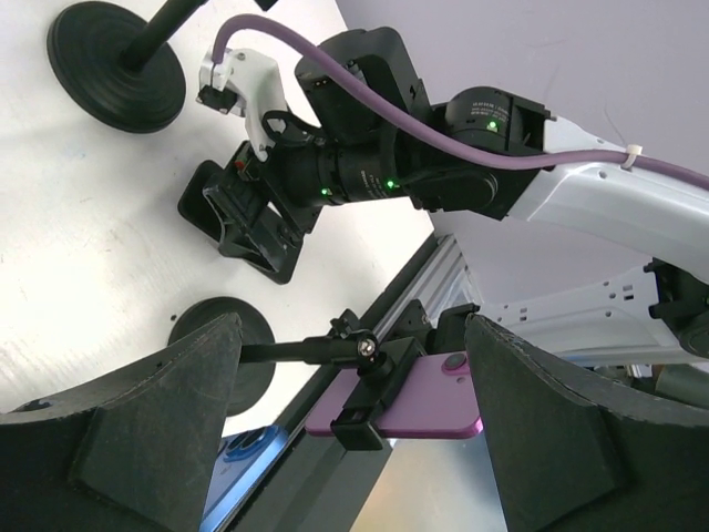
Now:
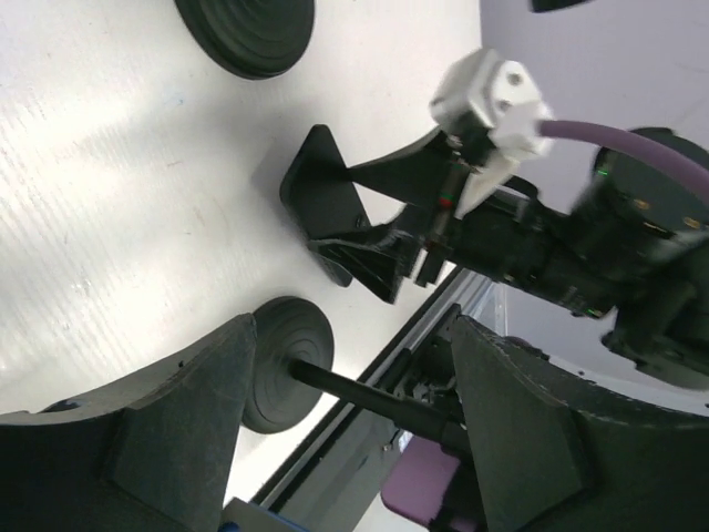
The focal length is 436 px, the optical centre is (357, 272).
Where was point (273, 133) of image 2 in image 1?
[171, 170]
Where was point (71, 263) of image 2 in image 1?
[9, 277]
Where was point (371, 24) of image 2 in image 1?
hidden
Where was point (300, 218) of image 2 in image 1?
[209, 229]
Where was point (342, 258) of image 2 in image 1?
[247, 250]
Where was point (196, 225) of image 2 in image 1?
[115, 244]
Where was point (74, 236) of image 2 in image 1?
[9, 257]
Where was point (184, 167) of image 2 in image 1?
[95, 202]
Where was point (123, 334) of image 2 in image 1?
[63, 331]
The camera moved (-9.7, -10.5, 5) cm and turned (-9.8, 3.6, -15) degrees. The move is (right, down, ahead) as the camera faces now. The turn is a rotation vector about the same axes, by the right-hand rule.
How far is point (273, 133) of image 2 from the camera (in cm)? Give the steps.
Match in image 1: (171, 170)
Lens distortion: small
With the camera's turn undone = (171, 170) rotated by (9.8, -3.6, 15) degrees = (170, 29)
Shift in y = 29 − 133 = -104 px
Pixels from centre = 29 − 272 = -243 px
Depth = (focal length × move down − pixels from centre × move ahead) ÷ shift = (436 × (-10.5) − (-243) × 5) ÷ (-104) = (-4578 − (-1215)) ÷ (-104) = -3363 ÷ (-104) = 32.3 cm
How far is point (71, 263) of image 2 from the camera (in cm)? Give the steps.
Match in image 1: (9, 277)
Lens distortion: small
With the camera's turn undone = (9, 277) rotated by (9.8, -3.6, 15) degrees = (-29, 98)
Shift in y = 98 − 263 = -165 px
Pixels from centre = 98 − 272 = -174 px
Depth = (focal length × move down − pixels from centre × move ahead) ÷ shift = (436 × (-10.5) − (-174) × 5) ÷ (-165) = (-4578 − (-870)) ÷ (-165) = -3708 ÷ (-165) = 22.5 cm
